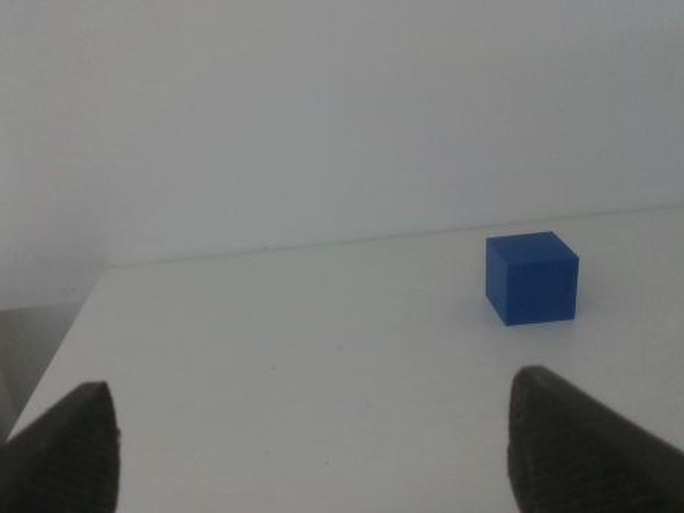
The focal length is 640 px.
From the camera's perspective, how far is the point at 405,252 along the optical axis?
623 mm

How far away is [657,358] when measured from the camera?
0.441 m

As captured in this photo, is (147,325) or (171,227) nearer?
(147,325)

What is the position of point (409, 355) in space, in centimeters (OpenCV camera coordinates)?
(4.8, 7.1, 46.6)

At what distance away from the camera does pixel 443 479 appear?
1.166 ft

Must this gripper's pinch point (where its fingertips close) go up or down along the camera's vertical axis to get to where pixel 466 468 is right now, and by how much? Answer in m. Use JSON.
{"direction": "down", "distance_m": 0.085}

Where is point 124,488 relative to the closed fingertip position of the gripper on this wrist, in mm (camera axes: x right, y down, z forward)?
(-121, 102, 245)

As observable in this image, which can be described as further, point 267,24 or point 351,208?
point 351,208

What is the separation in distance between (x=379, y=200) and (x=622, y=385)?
0.956ft

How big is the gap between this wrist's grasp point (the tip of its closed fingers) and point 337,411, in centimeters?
30.2

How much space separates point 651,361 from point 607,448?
1.277 feet

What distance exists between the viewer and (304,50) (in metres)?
0.571

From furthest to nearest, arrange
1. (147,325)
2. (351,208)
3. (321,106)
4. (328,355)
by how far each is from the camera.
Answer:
(351,208) → (321,106) → (147,325) → (328,355)

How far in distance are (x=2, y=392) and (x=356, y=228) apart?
380 millimetres

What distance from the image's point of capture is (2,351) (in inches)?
26.10

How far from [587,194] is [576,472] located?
1.973 ft

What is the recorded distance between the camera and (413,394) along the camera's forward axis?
0.425 metres

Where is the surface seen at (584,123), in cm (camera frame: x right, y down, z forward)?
(22.7, -12.5, 62.5)

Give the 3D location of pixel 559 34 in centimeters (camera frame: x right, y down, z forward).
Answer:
(19.1, -19.6, 58.8)

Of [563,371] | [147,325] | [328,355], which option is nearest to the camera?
[563,371]

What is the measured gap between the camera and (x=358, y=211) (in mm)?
639

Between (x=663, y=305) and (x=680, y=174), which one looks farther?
(x=680, y=174)

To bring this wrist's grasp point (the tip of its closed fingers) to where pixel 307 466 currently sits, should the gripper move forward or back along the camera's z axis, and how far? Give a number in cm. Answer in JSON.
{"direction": "forward", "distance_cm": 25.1}

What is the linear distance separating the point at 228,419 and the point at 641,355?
0.276 metres

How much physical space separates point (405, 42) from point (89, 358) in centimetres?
37.9

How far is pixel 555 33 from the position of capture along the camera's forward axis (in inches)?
23.15

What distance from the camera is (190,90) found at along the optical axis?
0.575 meters
